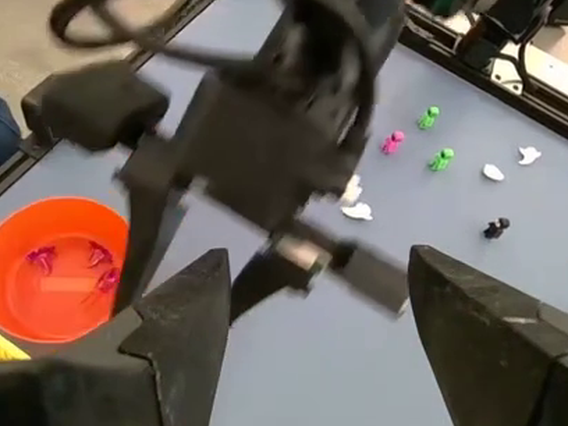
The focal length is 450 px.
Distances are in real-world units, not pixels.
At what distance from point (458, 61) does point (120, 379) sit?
0.72 m

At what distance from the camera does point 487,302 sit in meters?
0.08

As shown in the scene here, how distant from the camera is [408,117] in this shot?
0.60 metres

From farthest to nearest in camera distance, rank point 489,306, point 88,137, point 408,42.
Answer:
point 408,42 > point 88,137 > point 489,306

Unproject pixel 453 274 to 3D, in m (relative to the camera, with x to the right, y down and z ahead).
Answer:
(0.033, 0.012, 0.089)

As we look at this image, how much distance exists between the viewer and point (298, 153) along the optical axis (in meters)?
0.15

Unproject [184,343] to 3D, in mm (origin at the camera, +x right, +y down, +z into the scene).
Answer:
(-15, 20, 70)

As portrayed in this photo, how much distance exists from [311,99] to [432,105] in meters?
0.49

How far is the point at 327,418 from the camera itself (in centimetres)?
38.9

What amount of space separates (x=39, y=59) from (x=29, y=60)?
0.03 meters

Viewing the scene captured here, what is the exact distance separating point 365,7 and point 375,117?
43.3 cm

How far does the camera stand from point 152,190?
191 mm

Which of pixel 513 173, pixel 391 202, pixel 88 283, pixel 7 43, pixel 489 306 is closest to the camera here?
pixel 489 306

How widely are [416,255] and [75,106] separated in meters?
0.16

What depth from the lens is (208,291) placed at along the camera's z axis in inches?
3.28

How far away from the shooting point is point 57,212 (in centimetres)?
37.0

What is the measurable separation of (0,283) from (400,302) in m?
0.31

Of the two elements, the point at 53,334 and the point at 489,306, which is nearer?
the point at 489,306

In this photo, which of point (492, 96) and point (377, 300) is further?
point (492, 96)

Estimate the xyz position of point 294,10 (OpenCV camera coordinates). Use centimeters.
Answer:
(0.4, -7.5, 16.5)

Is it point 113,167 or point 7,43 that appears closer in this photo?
point 113,167

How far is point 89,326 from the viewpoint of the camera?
1.198 ft

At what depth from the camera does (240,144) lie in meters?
0.16
